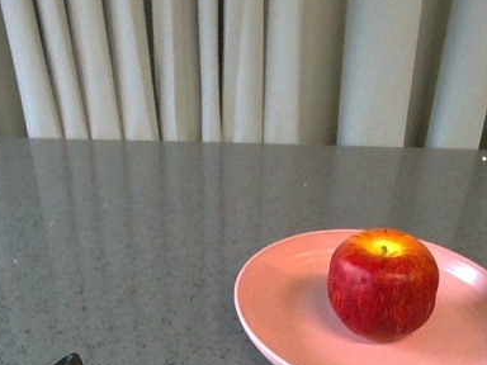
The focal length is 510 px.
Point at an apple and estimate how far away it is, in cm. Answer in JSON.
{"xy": [384, 273], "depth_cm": 30.3}
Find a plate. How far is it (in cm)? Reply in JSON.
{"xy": [454, 361], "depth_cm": 32.0}
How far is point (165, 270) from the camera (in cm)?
41.9
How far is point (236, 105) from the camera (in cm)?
68.8
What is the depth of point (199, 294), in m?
0.389
